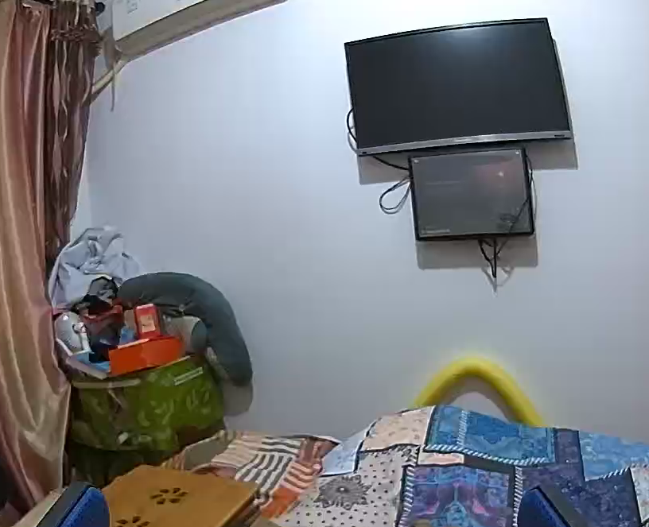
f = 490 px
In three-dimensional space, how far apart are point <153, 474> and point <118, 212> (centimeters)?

147 centimeters

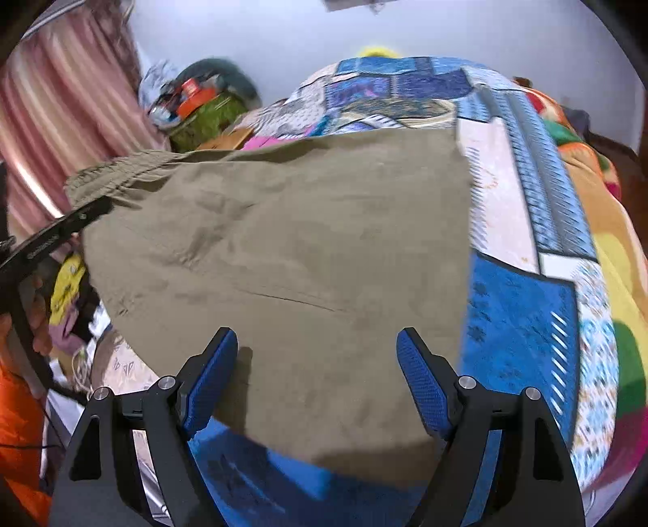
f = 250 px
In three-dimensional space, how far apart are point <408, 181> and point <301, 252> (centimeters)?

11 centimeters

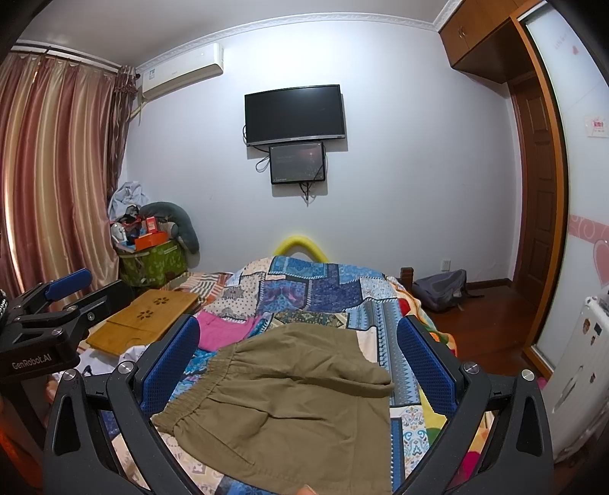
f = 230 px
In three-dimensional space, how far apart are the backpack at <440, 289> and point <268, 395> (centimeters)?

158 centimeters

